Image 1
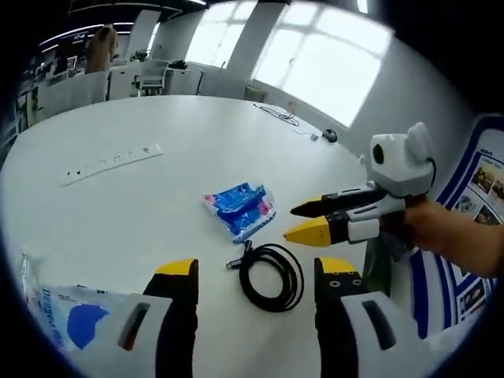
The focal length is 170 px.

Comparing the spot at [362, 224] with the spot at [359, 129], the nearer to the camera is the spot at [362, 224].
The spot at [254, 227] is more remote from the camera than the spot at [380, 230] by 7.0 in.
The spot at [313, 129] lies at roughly 58.4 in from the camera.
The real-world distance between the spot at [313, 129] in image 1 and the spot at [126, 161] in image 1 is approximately 60.9 in.
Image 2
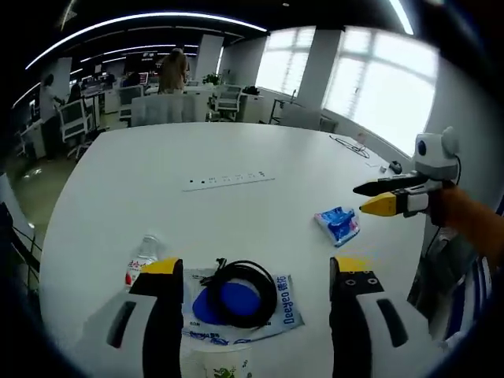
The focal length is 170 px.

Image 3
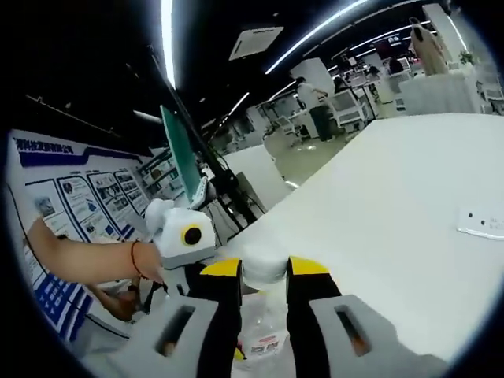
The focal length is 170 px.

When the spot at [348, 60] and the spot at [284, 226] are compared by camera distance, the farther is the spot at [348, 60].
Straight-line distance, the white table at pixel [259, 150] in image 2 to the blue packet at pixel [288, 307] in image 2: 24.2 in.
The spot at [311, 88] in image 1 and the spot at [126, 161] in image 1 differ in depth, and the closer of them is the spot at [126, 161] in image 1.
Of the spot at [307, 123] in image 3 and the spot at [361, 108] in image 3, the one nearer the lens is the spot at [361, 108] in image 3.
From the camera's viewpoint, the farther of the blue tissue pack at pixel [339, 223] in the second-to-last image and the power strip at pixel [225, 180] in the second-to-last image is the power strip.
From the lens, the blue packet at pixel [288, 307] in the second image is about 8.1 in away.
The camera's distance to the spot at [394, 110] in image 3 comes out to 108.4 in.
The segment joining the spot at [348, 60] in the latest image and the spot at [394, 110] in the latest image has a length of 71.5 in.
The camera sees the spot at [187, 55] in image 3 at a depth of 80.3 in.
